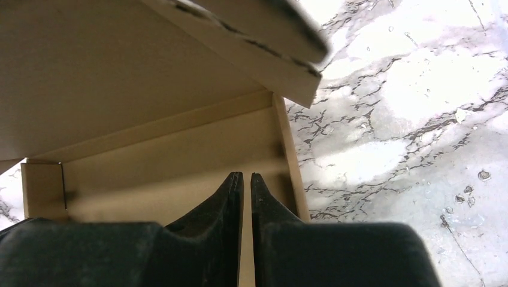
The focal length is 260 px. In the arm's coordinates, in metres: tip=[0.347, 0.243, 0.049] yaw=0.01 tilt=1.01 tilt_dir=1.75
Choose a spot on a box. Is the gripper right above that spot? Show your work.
Box: at (147, 83)
Spot straight below the gripper: (260, 177)
Offset right in the picture ≈ -0.033 m
Offset up in the picture ≈ 0.043 m
Picture right, in the arm's axes = (cos(yaw), sin(yaw)) = (cos(0.01), sin(0.01)) = (1.000, 0.010)
Picture up, in the arm's axes = (-sin(yaw), cos(yaw)) = (-0.010, 1.000)
Move = offset right · picture right + offset up · picture up = -0.033 · (1.000, 0.010) + 0.043 · (-0.010, 1.000) = (-0.033, 0.043) m
Goal = tip + move = (0.347, 0.243) + (-0.033, 0.043) = (0.314, 0.286) m
Length of the move = √((-0.033)² + 0.043²) = 0.054 m
Lined up (within 0.02 m)? 0.054 ≥ 0.02, so no
